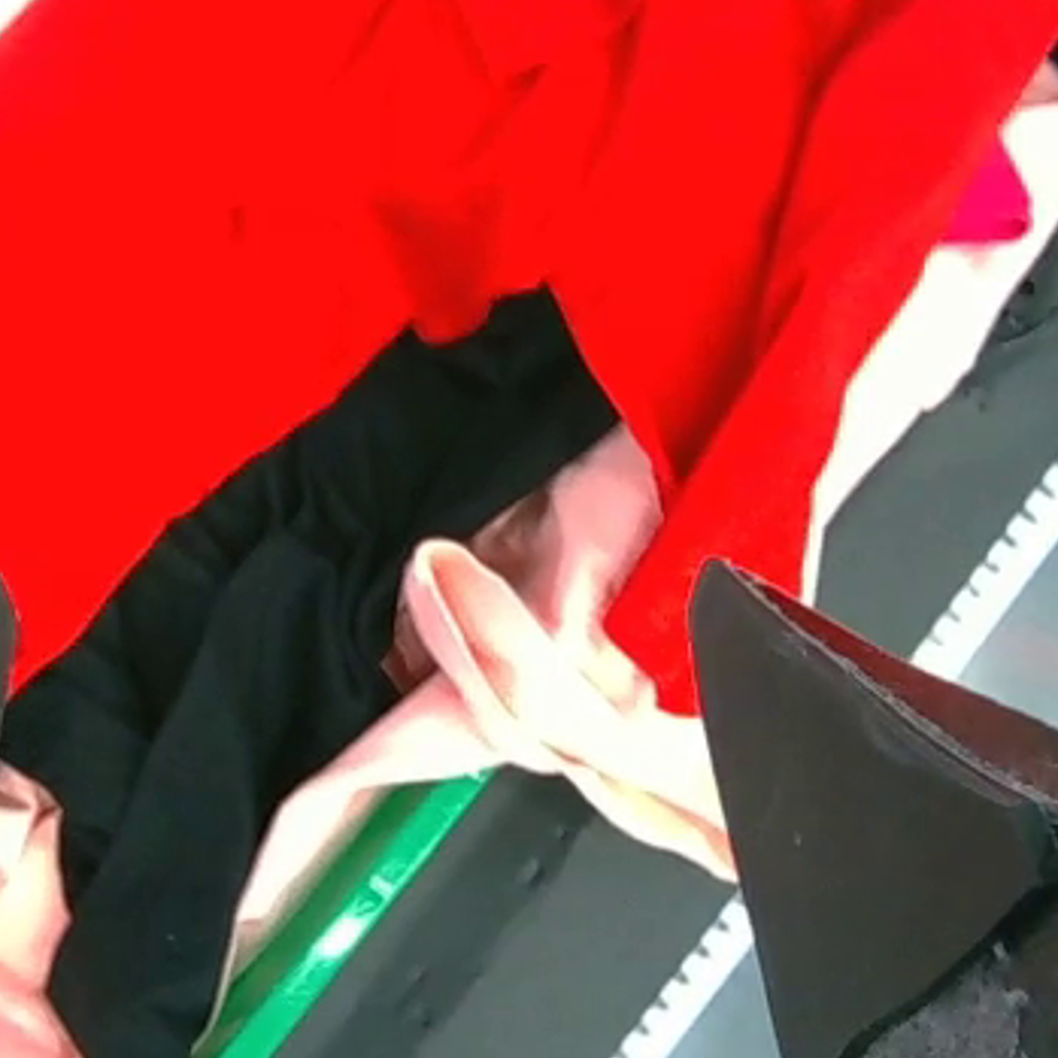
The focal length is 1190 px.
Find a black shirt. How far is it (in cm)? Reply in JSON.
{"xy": [192, 726], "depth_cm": 34.7}
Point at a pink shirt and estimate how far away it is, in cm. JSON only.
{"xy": [522, 635], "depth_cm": 32.2}
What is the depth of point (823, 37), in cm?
33.8
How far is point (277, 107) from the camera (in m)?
0.351
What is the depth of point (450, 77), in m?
0.343
